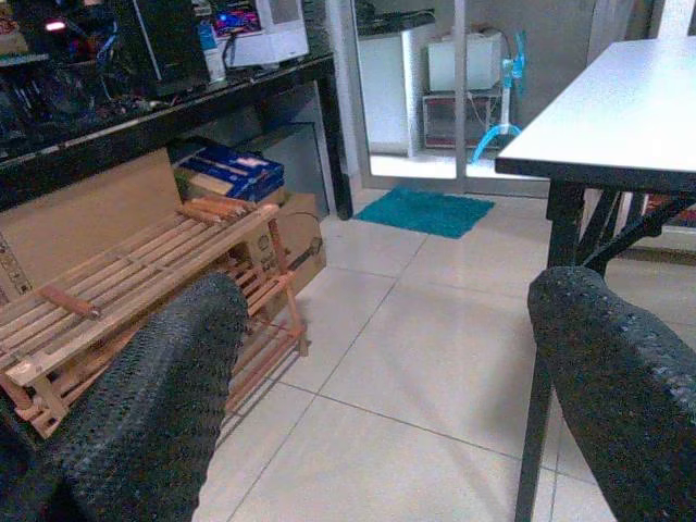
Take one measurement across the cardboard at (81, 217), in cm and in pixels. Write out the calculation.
Physical size ≈ 14.1 cm
Edges: (66, 188), (99, 251)
Size in the image = √((99 - 66)² + (251 - 188)²) = 71 px
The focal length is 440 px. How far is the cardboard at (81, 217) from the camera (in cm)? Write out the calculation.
Depth = focal length · physical size / size in the image = 440 · 14.1 / 71 = 87.4 cm
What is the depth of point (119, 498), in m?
0.06
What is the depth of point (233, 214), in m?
0.95
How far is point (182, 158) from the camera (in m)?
1.23
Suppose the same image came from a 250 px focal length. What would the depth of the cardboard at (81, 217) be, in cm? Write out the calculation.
Depth = focal length · physical size / size in the image = 250 · 14.1 / 71 = 49.6 cm
